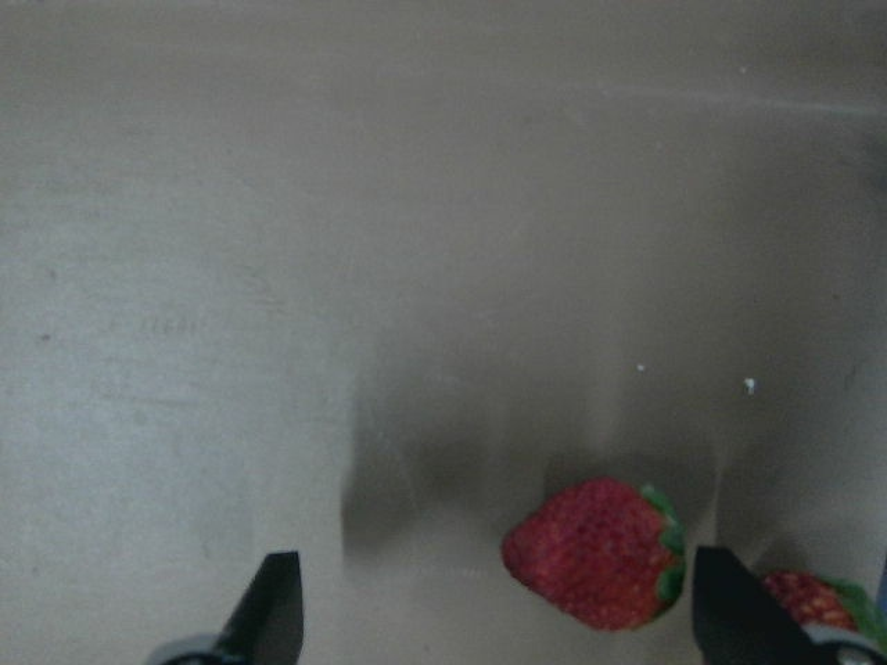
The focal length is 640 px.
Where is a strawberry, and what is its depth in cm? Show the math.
Pixel: (599, 550)
Opposite edges: (551, 601), (668, 502)
Apparent size = √((668 − 551)² + (601 − 502)²) = 153 px
Physical size ≈ 3.5 cm
Distance = focal length × physical size / apparent size = 640 × 3.5 / 153 = 14.6 cm
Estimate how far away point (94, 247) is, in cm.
14.8
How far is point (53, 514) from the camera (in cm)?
16.0
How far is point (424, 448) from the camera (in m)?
0.157
